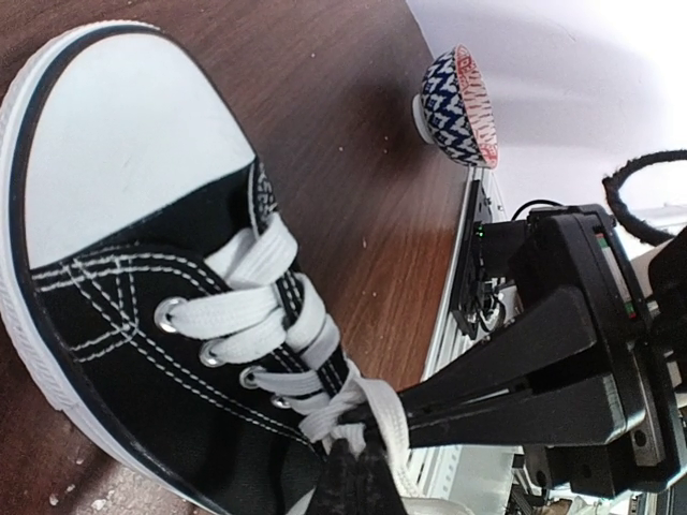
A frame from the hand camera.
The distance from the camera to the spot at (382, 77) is 0.257 metres.
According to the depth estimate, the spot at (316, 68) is 0.189 metres from the camera.
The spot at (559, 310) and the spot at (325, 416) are 0.073 metres apart.
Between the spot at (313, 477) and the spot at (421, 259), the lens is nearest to the spot at (313, 477).
